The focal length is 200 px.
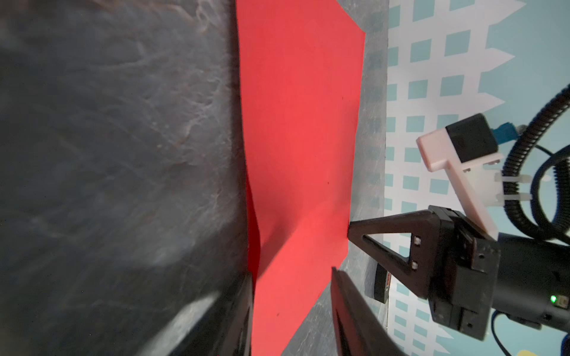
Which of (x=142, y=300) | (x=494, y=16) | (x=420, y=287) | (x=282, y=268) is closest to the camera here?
(x=142, y=300)

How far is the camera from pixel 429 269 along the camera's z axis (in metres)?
0.171

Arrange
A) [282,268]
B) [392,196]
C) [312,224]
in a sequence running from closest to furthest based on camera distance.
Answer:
[282,268]
[312,224]
[392,196]

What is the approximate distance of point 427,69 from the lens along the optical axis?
357 millimetres

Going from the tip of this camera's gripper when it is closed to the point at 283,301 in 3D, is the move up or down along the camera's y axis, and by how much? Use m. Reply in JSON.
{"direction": "down", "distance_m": 0.024}

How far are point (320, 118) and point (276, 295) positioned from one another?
110mm

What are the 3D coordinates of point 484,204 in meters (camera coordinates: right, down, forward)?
(0.163, 0.024, 0.164)

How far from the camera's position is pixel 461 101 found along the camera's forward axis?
1.130 feet

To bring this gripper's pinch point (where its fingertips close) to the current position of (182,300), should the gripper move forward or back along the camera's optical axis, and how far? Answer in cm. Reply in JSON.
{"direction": "back", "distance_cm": 2.3}

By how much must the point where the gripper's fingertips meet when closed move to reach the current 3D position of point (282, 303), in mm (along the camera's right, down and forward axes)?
(-3, 26, 29)

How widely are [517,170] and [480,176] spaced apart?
0.023m

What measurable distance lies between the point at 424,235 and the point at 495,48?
330mm

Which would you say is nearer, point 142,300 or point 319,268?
point 142,300

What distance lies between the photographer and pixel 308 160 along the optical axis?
0.432 feet

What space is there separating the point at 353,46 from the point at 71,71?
0.625 feet

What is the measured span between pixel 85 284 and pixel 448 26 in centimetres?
48.5

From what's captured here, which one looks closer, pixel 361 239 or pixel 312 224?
pixel 312 224

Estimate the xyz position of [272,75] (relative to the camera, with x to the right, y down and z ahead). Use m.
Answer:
(-0.007, -0.044, 0.097)

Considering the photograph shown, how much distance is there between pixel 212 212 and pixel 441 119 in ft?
1.447

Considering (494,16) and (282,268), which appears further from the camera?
(494,16)

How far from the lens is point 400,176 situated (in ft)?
1.457

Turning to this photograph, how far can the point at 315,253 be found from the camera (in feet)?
0.508

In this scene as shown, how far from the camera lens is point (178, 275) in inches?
2.76

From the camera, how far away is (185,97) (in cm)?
6.7

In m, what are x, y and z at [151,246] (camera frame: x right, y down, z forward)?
(-0.043, 0.022, 0.063)

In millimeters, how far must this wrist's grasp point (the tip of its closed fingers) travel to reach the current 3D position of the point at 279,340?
57

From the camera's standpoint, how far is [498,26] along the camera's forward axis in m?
0.294
